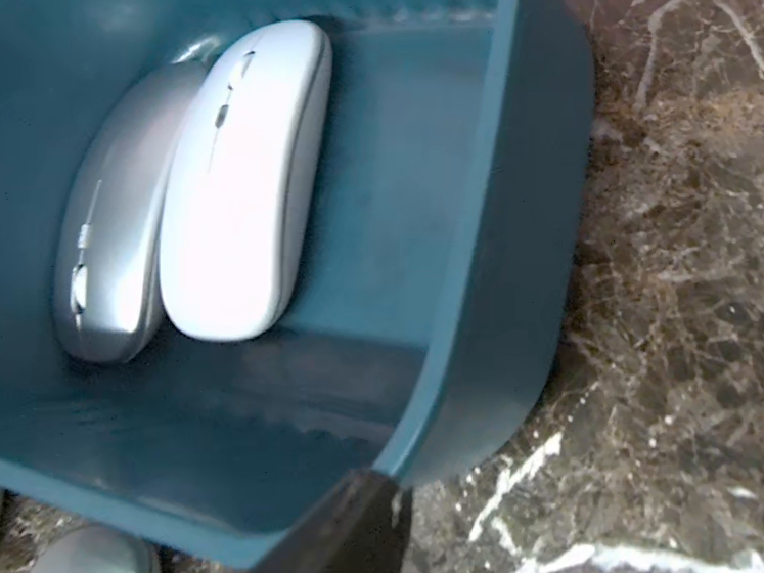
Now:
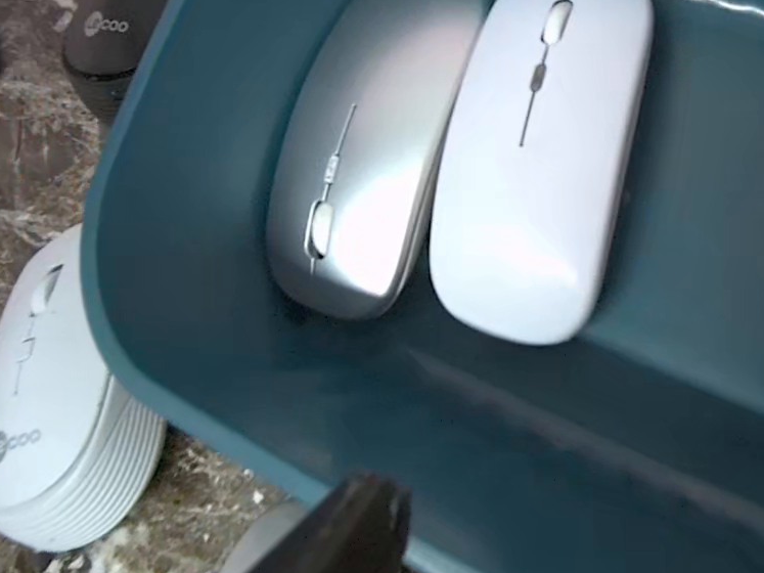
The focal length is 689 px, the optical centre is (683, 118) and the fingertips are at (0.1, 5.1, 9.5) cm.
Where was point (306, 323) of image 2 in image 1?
[90, 375]
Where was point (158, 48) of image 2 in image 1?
out of view
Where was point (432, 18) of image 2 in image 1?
[170, 98]
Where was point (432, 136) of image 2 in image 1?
[160, 189]
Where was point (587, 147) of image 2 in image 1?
[261, 161]
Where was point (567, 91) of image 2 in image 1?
[244, 120]
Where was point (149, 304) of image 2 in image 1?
out of view
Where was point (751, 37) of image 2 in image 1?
[410, 43]
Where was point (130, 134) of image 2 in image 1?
out of view
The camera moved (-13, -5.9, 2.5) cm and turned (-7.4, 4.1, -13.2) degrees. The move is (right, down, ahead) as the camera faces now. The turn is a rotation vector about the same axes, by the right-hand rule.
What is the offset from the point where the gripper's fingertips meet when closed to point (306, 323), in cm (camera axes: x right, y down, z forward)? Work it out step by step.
Match in image 1: (90, 375)
Lens distortion: small
Without the rotation = (90, 375) rotated by (7.4, -4.1, 13.2) degrees = (-19, 141)
Disparity in x = -19 - 306 = -325 px
Pixels from centre = -19 - 683 = -702 px
Depth = (focal length * move right - pixels from centre * move ahead) / disparity = (689 * (-13) - (-702) * 2.5) / (-325) = (-8957 - (-1755)) / (-325) = -7202 / (-325) = 22.2 cm
Right of the camera ~ -12.2 cm
Down from the camera ~ 6.2 cm
From the fingertips = (right, down, depth) - fingertips = (-12.2, 6.2, 22.2) - (0.1, 5.1, 9.5) = (-12.3, 1.1, 12.7) cm
If I closed now, would that point be between the fingertips? no
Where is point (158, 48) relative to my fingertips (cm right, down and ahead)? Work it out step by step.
Match in image 1: out of view, so can't triangulate
Estimated depth ~ 19.2 cm
Right of the camera ~ -14.7 cm
Down from the camera ~ -1.8 cm
From the fingertips = (right, down, depth) - fingertips = (-14.7, -1.8, 19.2) - (0.1, 5.1, 9.5) = (-14.8, -6.9, 9.7) cm
If I closed now, would that point be between the fingertips? no
